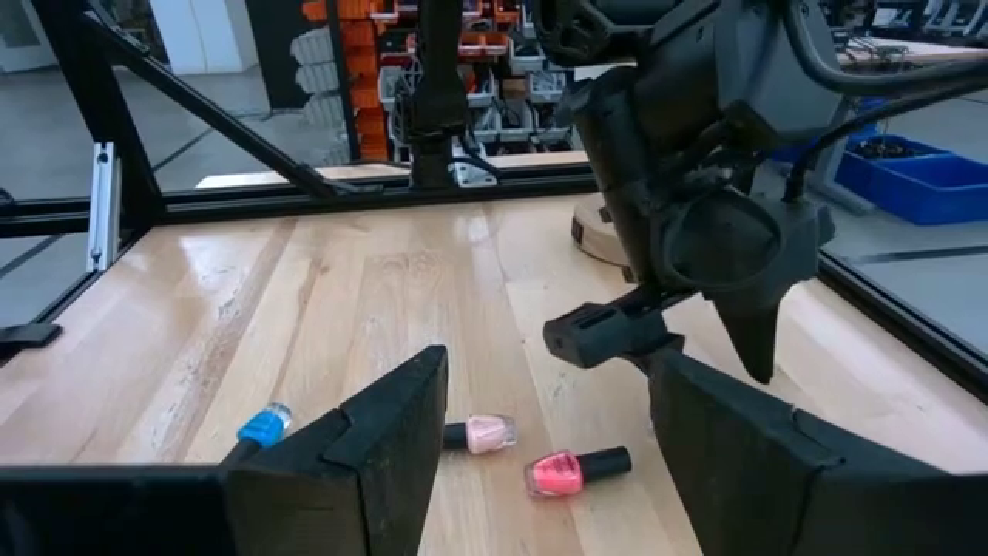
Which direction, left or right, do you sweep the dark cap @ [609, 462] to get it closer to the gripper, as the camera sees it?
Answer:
left
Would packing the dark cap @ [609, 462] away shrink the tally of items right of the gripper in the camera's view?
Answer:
yes
